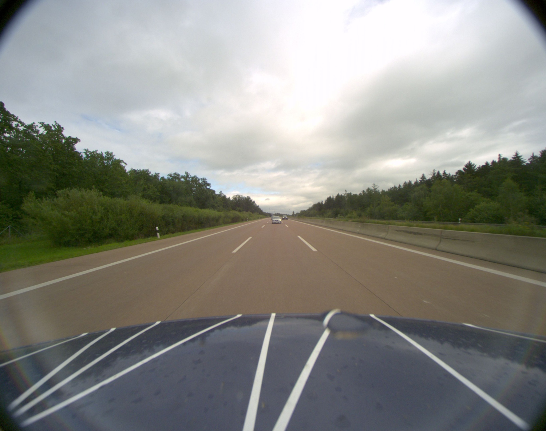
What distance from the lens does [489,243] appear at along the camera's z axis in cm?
579

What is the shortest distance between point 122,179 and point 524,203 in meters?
75.5

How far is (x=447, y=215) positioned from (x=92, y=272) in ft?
203

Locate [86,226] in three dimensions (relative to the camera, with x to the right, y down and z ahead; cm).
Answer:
(-1363, 67, 1394)

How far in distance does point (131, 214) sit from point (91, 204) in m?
3.29

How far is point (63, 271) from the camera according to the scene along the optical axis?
21.6ft

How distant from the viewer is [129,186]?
46.0 metres

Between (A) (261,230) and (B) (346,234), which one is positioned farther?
(A) (261,230)

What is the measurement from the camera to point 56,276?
594cm

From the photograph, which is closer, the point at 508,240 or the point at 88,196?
the point at 508,240

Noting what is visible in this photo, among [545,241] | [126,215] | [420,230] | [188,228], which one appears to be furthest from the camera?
[188,228]

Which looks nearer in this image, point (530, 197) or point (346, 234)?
point (346, 234)

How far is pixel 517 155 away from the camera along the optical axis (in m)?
75.5

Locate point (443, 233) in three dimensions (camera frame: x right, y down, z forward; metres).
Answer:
(6.76, 0.61, 7.64)

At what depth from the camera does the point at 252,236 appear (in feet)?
50.6

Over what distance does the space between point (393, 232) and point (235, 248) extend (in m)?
8.61

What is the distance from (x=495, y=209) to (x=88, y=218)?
59925 mm

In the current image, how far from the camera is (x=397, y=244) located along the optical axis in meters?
9.82

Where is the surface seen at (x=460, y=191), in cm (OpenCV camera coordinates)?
(4440, -625, 4570)

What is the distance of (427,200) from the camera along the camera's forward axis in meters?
48.2

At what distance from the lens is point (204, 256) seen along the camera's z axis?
8.23 m

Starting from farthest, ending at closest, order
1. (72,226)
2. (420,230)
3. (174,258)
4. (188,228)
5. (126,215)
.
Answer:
(188,228)
(126,215)
(72,226)
(420,230)
(174,258)

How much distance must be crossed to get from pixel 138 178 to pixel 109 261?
5381 cm
